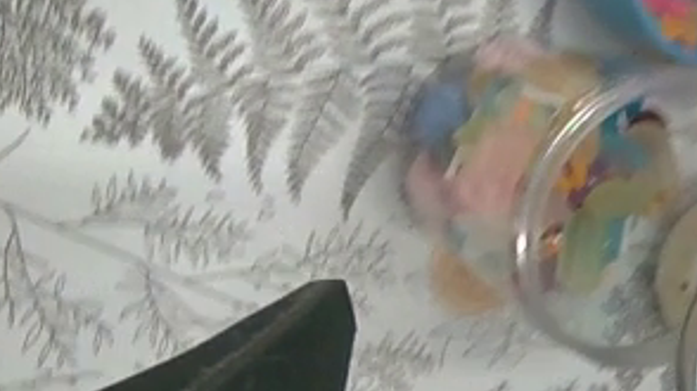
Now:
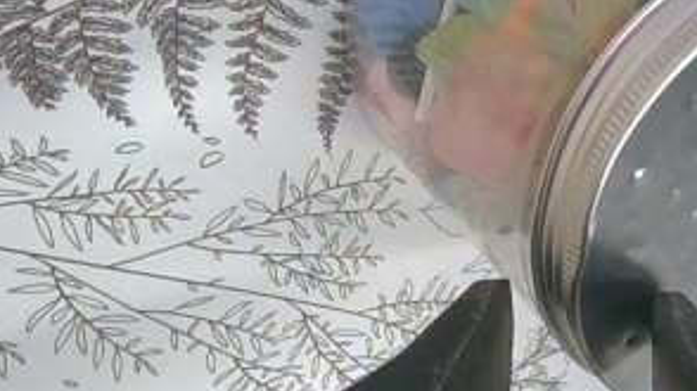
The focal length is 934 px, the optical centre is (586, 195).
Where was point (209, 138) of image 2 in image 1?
[267, 199]
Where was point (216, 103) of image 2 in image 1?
[276, 176]
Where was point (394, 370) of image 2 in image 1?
on the gripper
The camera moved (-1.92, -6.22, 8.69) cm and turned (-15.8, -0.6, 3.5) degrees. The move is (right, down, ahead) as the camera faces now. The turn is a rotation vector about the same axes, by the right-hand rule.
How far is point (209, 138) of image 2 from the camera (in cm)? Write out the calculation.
Match in image 1: (267, 199)
Lens distortion: small
With the camera's turn undone = (267, 199) rotated by (15.8, 0.6, -3.5) degrees = (260, -44)
Disparity in y = -44 − 138 = -182 px
Pixels from centre = -44 − 195 = -239 px
Depth = (focal length × move down − pixels from centre × move ahead) / disparity = (934 × (-6.22) − (-239) × 8.69) / (-182) = (-5809.48 − (-2076.91)) / (-182) = -3732.57 / (-182) = 20.5 cm
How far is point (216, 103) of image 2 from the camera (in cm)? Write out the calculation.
Match in image 1: (276, 176)
Lens distortion: small
With the camera's turn undone = (276, 176) rotated by (15.8, 0.6, -3.5) degrees = (265, -69)
Disparity in y = -69 − 103 = -172 px
Pixels from centre = -69 − 195 = -264 px
Depth = (focal length × move down − pixels from centre × move ahead) / disparity = (934 × (-6.22) − (-264) × 8.69) / (-172) = (-5809.48 − (-2294.16)) / (-172) = -3515.32 / (-172) = 20.4 cm
